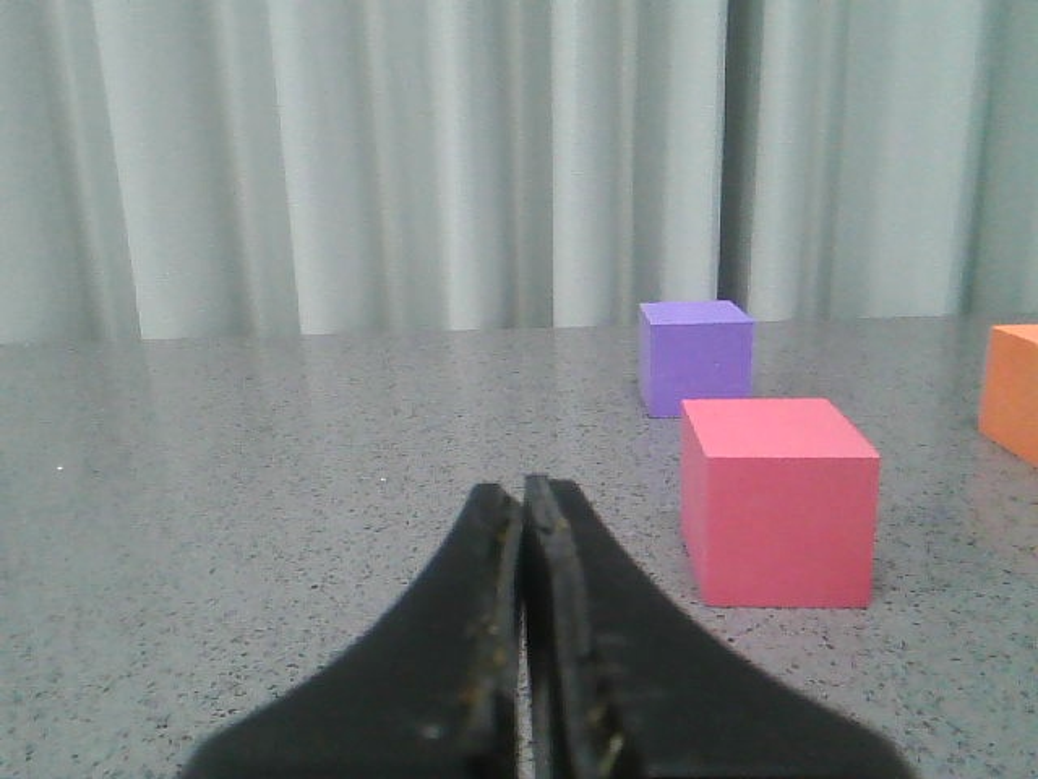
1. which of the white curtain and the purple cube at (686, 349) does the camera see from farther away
the white curtain
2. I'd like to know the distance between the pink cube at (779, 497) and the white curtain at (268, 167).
570 millimetres
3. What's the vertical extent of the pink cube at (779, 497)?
61 millimetres
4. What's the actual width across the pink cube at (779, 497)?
75 millimetres
